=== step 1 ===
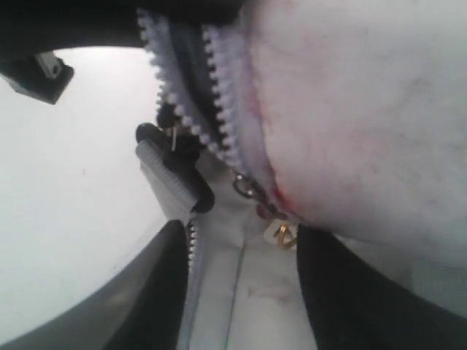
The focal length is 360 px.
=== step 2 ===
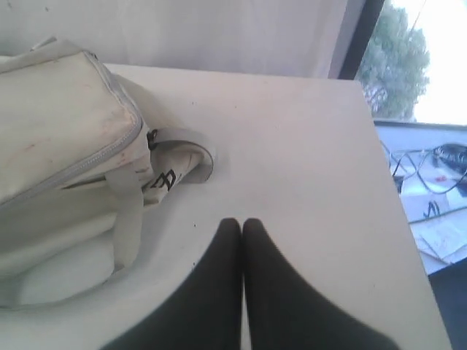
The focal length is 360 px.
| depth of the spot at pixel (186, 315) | 6.8 cm |
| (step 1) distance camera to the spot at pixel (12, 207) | 33.8 cm |
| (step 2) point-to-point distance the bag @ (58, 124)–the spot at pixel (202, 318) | 45.9 cm |
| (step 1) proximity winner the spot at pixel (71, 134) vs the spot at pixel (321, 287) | The spot at pixel (321, 287) |
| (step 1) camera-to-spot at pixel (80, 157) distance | 32.6 cm |
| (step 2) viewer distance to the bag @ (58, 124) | 46.3 cm |
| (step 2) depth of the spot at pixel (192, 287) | 7.9 cm |
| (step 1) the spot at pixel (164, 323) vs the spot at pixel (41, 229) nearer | The spot at pixel (164, 323) |
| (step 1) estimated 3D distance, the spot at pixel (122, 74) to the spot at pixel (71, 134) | 7.4 cm |
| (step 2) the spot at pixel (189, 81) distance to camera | 77.0 cm |
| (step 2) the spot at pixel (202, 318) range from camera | 6.6 cm |
